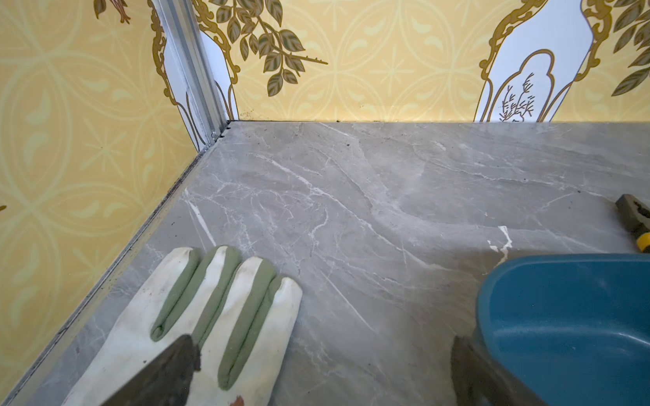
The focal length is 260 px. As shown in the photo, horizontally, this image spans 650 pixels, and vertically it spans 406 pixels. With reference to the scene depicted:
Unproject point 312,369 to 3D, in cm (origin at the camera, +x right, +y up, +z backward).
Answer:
(-0.9, -10.9, -18.3)

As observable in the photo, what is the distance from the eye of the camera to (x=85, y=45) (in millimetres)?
273

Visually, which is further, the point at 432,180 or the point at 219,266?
the point at 432,180

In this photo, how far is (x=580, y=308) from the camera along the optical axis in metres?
0.185

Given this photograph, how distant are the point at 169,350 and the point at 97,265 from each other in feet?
0.970

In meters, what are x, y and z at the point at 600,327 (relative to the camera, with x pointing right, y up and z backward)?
(0.194, -0.082, -0.189)

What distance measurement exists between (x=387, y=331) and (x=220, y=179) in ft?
0.877

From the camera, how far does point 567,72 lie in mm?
403

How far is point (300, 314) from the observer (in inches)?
8.34

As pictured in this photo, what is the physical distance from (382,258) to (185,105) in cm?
40.3

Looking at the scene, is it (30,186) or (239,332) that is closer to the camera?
(239,332)

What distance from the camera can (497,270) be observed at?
0.518 ft

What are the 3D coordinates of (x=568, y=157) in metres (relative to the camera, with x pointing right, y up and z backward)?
(0.316, 0.056, -0.346)

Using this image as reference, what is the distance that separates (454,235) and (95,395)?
30.4 centimetres

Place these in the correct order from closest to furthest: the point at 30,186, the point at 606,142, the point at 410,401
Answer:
the point at 410,401 → the point at 30,186 → the point at 606,142

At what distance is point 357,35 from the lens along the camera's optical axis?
0.400 meters

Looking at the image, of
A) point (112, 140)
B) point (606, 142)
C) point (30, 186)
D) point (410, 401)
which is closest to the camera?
point (410, 401)

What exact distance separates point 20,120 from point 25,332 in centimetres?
17.7

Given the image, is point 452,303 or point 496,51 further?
point 496,51

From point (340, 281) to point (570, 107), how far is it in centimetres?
48.3

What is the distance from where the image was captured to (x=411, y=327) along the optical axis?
0.650 feet

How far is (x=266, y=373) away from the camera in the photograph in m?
0.177

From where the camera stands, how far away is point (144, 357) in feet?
0.612
